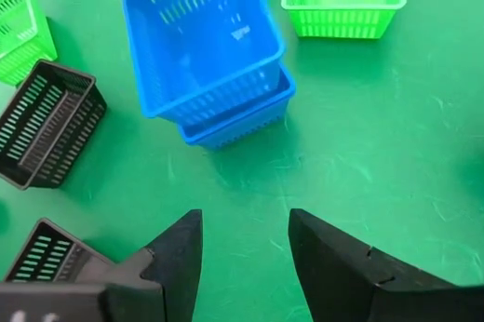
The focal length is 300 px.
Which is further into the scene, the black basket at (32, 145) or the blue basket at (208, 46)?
black basket
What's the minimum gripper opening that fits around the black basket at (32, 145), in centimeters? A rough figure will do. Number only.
11
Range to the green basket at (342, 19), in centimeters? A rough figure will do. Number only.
30
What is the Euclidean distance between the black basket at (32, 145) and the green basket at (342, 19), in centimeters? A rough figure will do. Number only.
42
